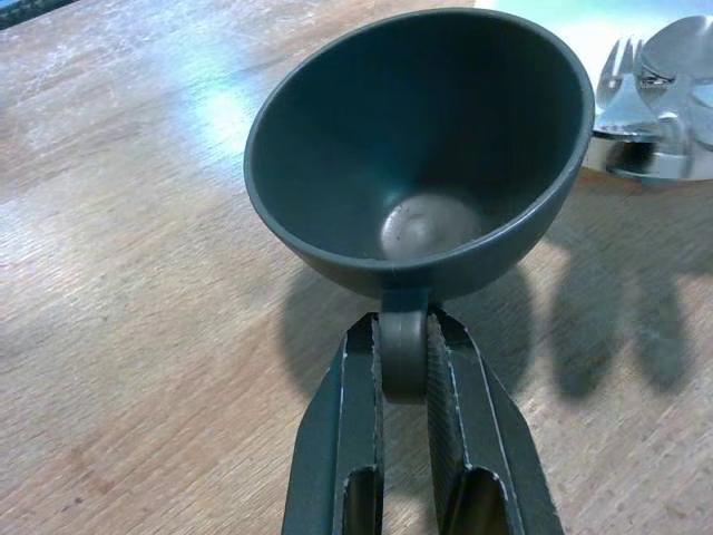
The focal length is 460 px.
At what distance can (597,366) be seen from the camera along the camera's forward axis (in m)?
0.153

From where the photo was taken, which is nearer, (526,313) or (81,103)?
(526,313)

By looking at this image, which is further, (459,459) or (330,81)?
(330,81)

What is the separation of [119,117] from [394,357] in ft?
0.849

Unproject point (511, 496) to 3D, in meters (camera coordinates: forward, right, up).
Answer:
(0.061, 0.020, -0.031)

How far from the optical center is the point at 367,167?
0.164 m

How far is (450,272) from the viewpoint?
0.096m

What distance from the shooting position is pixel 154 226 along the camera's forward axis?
0.222m

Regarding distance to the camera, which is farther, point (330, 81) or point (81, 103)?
point (81, 103)

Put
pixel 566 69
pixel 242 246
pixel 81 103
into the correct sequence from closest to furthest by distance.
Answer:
1. pixel 566 69
2. pixel 242 246
3. pixel 81 103

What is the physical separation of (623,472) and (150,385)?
16.6cm

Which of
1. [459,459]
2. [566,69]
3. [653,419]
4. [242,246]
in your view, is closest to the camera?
[459,459]

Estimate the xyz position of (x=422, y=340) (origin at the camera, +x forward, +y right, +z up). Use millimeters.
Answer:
(94, 13, -15)

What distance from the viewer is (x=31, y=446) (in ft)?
0.555

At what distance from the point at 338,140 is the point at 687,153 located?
127 mm

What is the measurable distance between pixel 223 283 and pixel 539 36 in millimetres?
148

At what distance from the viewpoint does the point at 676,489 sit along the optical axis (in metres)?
0.132

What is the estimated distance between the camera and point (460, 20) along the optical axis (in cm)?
12.9

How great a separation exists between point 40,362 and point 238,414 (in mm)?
92

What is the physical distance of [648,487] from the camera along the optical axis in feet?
0.435

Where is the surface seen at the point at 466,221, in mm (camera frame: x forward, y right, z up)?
(160, 37, 16)

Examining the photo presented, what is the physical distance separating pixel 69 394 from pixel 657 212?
0.244m

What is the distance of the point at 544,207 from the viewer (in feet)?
0.302
